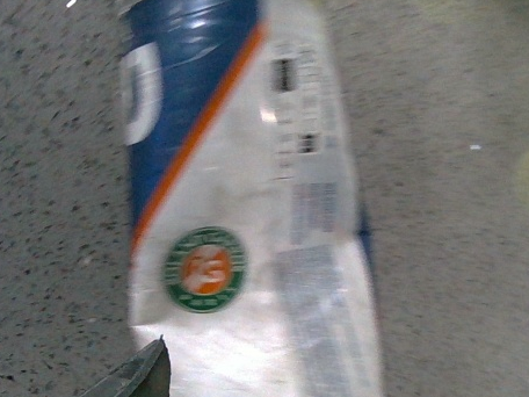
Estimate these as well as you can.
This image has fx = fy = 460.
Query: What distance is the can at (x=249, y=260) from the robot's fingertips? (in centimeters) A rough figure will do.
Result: I estimate 6 cm.
